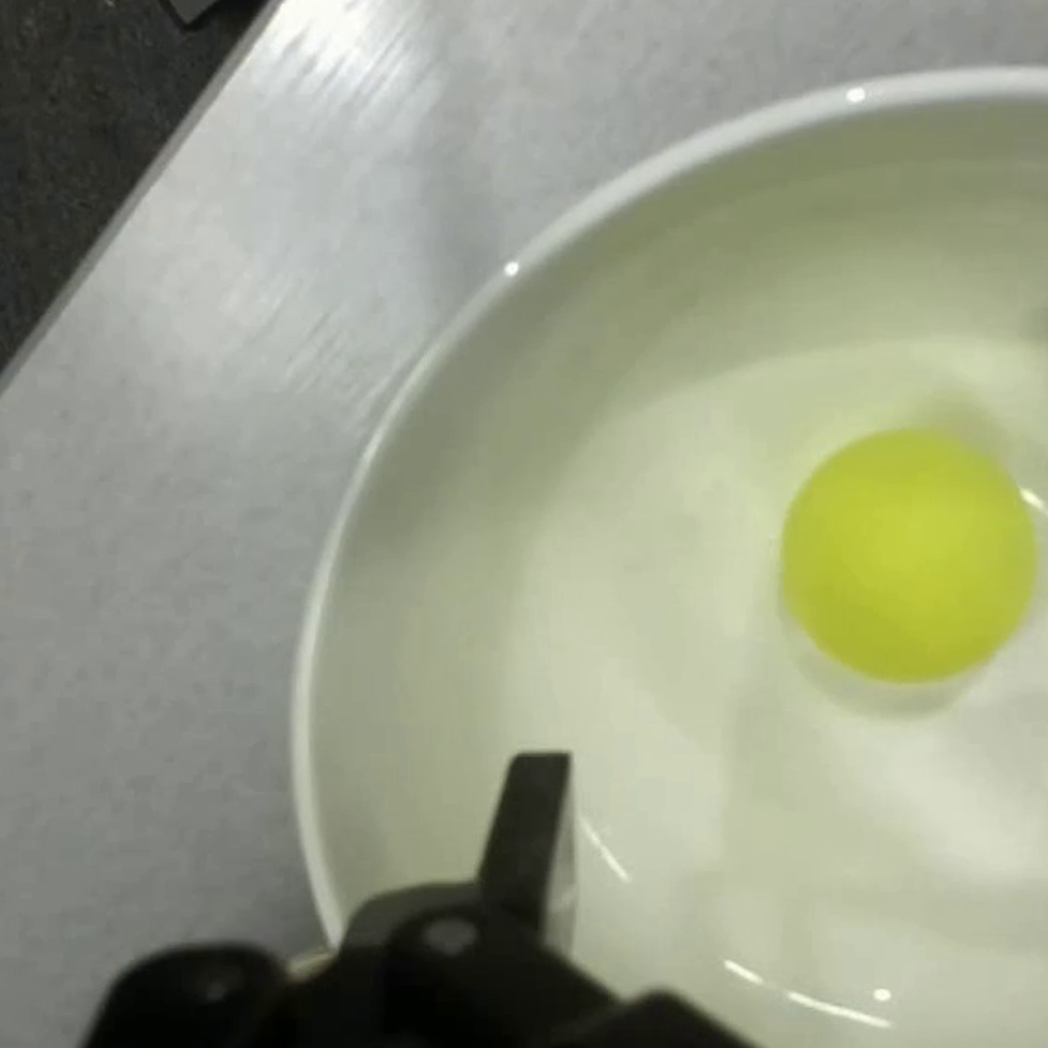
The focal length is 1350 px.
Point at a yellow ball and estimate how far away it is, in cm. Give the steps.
Location: (907, 555)
Edges: (781, 556), (1037, 556)
Span in the image = 1037 - 781 = 256 px
Physical span ≈ 3.9 cm
Distance = focal length * physical span / span in the image = 1350 * 3.9 / 256 = 20.6 cm
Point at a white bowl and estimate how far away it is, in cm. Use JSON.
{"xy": [997, 98], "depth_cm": 15.1}
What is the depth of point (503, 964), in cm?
11.2
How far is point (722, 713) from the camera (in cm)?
24.0
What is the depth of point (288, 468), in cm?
24.8
